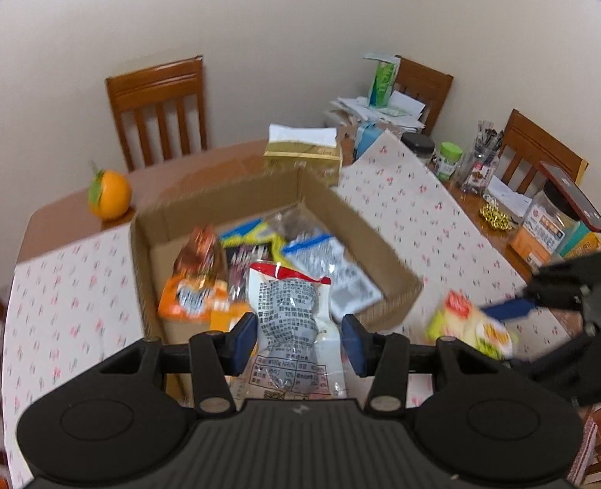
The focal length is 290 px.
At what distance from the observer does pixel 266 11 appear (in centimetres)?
88.4

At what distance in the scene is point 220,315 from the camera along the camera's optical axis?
262 millimetres

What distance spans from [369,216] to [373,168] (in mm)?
142

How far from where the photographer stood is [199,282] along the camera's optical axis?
0.300 m

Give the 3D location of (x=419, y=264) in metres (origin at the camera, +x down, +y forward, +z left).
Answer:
(0.028, 0.385, -0.168)

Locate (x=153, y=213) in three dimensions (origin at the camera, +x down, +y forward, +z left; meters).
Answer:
(-0.040, 0.331, 0.185)

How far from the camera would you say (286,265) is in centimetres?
32.6

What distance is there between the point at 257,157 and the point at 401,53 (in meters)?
1.240

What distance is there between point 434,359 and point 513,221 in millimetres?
564

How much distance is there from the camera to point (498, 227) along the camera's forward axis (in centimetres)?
45.0

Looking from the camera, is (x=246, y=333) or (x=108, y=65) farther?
(x=108, y=65)

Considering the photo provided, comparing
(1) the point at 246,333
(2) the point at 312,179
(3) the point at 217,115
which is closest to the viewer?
(1) the point at 246,333

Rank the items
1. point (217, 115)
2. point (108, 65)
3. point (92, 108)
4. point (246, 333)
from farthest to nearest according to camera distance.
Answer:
point (217, 115), point (92, 108), point (108, 65), point (246, 333)

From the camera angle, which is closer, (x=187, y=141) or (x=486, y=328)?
(x=486, y=328)

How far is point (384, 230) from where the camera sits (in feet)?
1.413

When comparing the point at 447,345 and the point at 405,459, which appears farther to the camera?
the point at 447,345

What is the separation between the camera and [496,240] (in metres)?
0.438

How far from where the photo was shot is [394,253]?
0.289 metres

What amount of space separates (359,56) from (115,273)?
55.60 inches

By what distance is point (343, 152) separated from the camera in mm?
602

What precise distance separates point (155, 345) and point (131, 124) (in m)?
1.135

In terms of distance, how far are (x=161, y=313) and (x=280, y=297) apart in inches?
7.39

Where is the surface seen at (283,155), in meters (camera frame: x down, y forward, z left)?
(-0.147, 0.465, 0.029)
